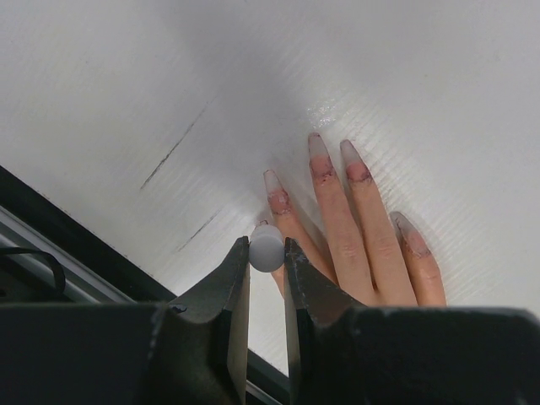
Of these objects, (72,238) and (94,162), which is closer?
(94,162)

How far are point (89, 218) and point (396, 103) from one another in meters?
0.18

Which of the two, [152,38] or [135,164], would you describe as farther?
[135,164]

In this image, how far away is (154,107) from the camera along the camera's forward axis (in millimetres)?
170

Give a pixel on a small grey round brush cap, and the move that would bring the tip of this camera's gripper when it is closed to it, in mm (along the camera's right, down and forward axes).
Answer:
[267, 251], offset (0, 1, -12)

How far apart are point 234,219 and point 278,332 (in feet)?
0.28

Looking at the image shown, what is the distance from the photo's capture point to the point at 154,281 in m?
0.21

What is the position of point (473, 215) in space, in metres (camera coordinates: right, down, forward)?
(0.115, 0.005, 0.188)

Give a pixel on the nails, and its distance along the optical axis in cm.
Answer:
(317, 147), 17.1 cm

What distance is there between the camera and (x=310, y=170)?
0.568 ft

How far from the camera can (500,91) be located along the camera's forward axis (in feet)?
0.54

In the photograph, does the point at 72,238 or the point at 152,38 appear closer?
the point at 152,38

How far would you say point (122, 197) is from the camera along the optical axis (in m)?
0.19

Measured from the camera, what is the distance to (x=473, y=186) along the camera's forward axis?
182 mm

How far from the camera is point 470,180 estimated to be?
0.18 meters

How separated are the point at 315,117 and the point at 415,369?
153 mm

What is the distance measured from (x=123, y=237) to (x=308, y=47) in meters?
0.15

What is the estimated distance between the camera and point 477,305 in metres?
0.21

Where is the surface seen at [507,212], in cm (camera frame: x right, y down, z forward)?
(13.4, 0.3, 18.6)
